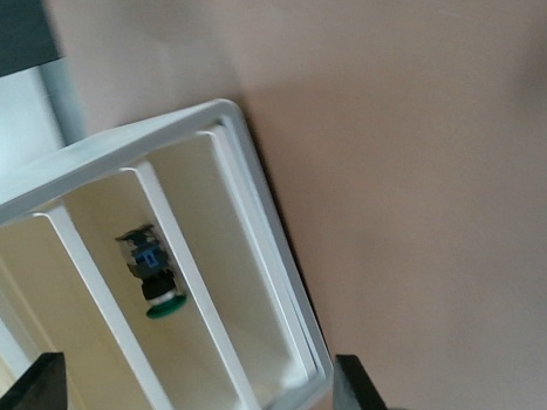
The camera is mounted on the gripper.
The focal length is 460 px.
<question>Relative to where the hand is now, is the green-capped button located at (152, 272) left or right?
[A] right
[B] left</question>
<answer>[B]</answer>
